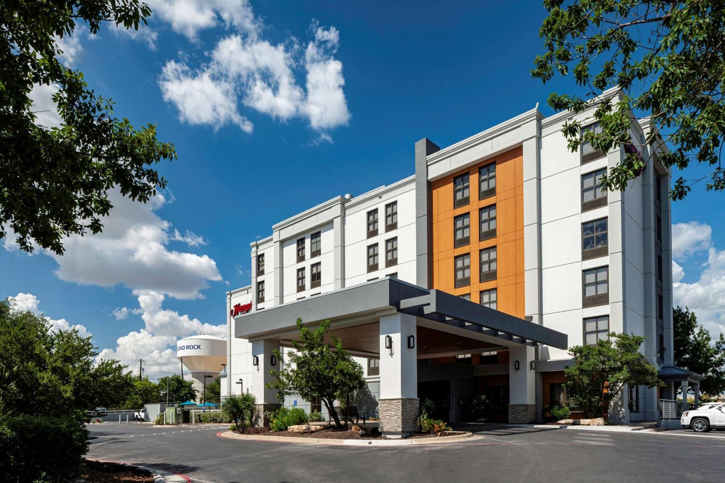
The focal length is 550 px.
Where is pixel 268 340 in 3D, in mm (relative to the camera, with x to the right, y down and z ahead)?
(-5089, 5353, 29641)

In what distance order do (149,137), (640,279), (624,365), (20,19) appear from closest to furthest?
(20,19) → (149,137) → (624,365) → (640,279)

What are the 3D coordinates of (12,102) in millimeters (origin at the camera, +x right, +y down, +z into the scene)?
(-5657, -2252, 8898)

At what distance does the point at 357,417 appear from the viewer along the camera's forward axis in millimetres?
24016

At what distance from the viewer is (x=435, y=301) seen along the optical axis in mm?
21797

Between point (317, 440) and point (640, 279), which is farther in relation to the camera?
point (640, 279)

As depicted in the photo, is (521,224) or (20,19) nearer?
(20,19)

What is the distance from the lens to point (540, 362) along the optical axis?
33375 mm

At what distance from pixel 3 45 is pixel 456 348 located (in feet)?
101

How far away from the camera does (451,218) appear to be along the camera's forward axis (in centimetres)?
4056

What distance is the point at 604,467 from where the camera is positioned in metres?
13.2

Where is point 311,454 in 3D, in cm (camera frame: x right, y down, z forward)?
(-154, 650, 1675)

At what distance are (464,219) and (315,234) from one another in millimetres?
17470

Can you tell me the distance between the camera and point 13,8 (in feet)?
25.3

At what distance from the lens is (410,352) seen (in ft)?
73.7

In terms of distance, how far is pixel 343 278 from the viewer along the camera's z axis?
159 ft

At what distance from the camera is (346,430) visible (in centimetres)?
2348

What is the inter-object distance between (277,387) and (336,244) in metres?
26.1

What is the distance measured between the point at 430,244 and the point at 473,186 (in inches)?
214

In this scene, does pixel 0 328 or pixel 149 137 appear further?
pixel 0 328

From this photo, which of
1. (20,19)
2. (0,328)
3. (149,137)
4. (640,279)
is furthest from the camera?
(640,279)

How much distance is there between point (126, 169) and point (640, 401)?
3307cm

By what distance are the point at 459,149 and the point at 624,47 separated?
29180mm
